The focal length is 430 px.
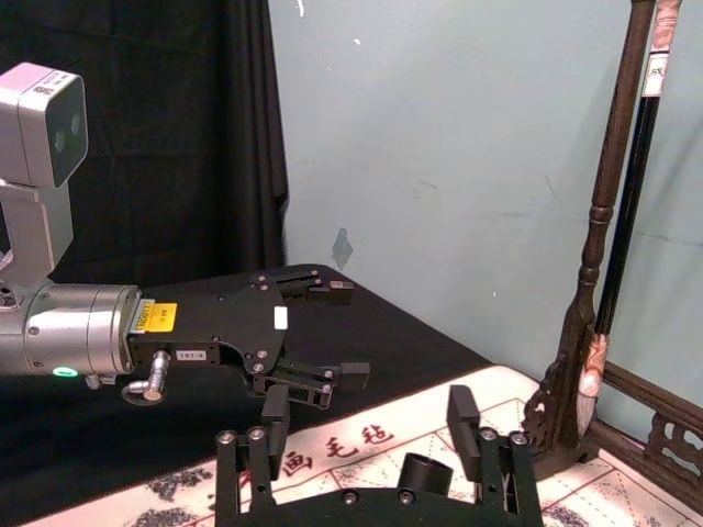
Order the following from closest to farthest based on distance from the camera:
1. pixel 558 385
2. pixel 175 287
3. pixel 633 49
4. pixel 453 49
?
pixel 633 49, pixel 558 385, pixel 453 49, pixel 175 287

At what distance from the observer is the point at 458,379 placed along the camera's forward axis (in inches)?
17.74

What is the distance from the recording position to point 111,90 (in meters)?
0.742

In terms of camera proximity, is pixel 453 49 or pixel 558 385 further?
pixel 453 49

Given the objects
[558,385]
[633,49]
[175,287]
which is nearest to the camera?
[633,49]

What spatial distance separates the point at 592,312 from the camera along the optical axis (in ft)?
0.931

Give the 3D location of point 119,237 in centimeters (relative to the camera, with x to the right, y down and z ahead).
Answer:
(-43.3, -4.9, 81.0)

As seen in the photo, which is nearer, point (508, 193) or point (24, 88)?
point (24, 88)

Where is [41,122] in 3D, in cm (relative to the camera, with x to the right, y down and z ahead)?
(-12.2, -5.6, 17.1)

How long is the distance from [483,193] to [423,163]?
106 mm

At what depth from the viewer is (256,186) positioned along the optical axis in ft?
2.946

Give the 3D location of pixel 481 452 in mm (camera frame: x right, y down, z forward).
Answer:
(41, 59, 134)

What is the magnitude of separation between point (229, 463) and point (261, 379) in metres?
0.131

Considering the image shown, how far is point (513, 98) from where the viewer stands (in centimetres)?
42.8

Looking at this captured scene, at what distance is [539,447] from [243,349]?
22.9 cm

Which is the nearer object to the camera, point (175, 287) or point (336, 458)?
point (336, 458)

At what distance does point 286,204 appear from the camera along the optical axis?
37.26 inches

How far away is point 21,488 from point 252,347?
0.217 meters

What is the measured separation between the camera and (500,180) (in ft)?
1.499

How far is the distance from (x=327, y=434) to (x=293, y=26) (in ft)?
2.355

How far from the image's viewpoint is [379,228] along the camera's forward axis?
0.661 m

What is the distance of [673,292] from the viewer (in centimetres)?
33.2

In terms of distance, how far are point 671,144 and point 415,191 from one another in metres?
0.298
